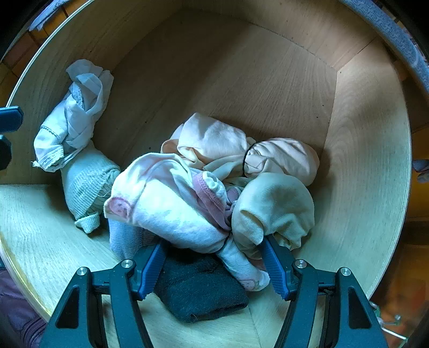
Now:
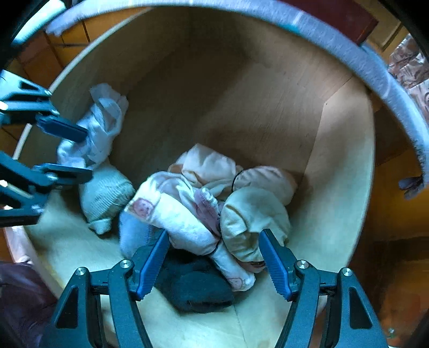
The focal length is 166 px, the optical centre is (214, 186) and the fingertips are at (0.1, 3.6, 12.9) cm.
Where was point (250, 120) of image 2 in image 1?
[256, 87]
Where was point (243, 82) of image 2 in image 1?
[246, 47]
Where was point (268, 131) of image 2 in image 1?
[280, 97]
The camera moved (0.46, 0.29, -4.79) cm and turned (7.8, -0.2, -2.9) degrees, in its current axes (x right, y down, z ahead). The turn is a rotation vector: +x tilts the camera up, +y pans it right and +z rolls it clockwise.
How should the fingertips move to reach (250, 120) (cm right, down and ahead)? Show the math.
In image 1: (256, 87)
Lens distortion: too large to triangulate
Depth by eye ≈ 23.1 cm
Right of the camera ≈ 5.3 cm
Down from the camera ≈ -9.9 cm
From the fingertips = (right, down, depth) − fingertips = (5.3, -9.9, 23.1) − (0.1, 3.6, 12.9) = (5.2, -13.5, 10.2) cm
Would the fingertips close on that exact spot? no
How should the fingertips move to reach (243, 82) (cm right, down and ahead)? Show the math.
In image 1: (246, 47)
Lens distortion: too large to triangulate
Depth by eye ≈ 23.4 cm
Right of the camera ≈ 4.9 cm
Down from the camera ≈ -17.5 cm
From the fingertips = (right, down, depth) − fingertips = (4.9, -17.5, 23.4) − (0.1, 3.6, 12.9) = (4.8, -21.1, 10.5) cm
Would the fingertips close on that exact spot? no
